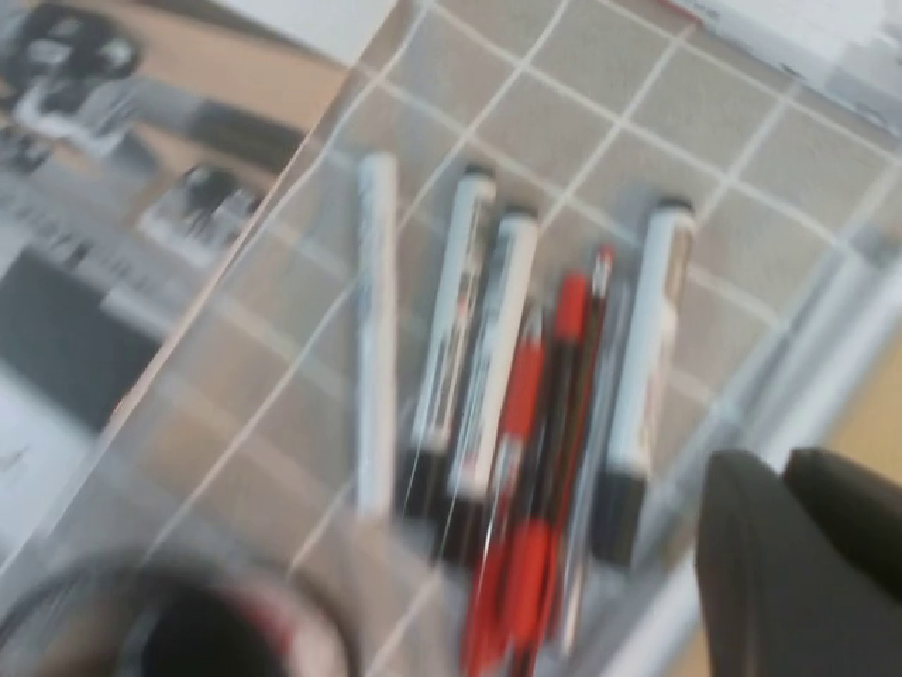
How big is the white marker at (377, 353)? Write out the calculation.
Actual span ≈ 14.0 cm
Opposite edges: (377, 154), (377, 516)
Span in the image = 516 - 154 = 362 px
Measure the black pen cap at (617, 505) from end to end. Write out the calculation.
Actual span ≈ 3.2 cm
Opposite edges: (605, 562), (624, 473)
Span in the image = √((624 - 605)² + (562 - 473)²) = 91 px
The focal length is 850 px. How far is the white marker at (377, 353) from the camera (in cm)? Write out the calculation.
Distance = focal length · actual span / span in the image = 850 · 14.0 / 362 = 32.9 cm
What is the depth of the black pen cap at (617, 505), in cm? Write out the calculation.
Distance = focal length · actual span / span in the image = 850 · 3.2 / 91 = 29.9 cm
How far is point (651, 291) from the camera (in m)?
0.315
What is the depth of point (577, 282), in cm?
32.2
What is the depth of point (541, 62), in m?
0.349
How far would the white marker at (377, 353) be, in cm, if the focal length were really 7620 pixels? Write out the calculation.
Distance = focal length · actual span / span in the image = 7620 · 14.0 / 362 = 294.7 cm
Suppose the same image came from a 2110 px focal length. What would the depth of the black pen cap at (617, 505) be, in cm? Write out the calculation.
Distance = focal length · actual span / span in the image = 2110 · 3.2 / 91 = 74.2 cm
